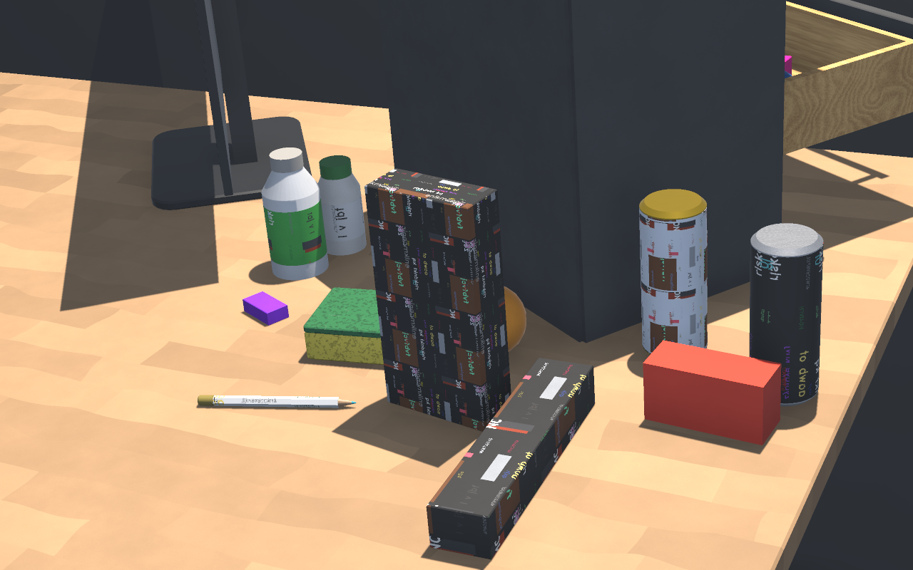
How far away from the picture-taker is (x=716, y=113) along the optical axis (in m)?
1.313

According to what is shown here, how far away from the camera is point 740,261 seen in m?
1.390

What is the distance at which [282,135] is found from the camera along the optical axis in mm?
1792

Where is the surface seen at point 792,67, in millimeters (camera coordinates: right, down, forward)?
(336, -218, 1581)

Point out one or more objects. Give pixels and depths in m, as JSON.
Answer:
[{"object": "box", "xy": [511, 459], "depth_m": 1.111}]

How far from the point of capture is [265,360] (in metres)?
1.341

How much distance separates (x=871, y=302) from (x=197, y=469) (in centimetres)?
58.7

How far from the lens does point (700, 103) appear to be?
1300 millimetres

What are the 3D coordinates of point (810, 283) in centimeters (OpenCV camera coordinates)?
(26.1, -0.1, 116.7)

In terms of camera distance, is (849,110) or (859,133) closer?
(849,110)

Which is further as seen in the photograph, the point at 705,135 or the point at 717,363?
the point at 705,135

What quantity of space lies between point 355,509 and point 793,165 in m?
0.711

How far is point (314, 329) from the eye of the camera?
1.320m

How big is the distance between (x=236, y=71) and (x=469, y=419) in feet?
2.027

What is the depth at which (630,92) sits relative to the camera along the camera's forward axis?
125.7cm

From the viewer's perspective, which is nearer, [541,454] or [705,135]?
[541,454]

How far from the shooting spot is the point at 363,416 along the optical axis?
1247 mm

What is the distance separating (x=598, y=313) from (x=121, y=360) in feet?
1.345
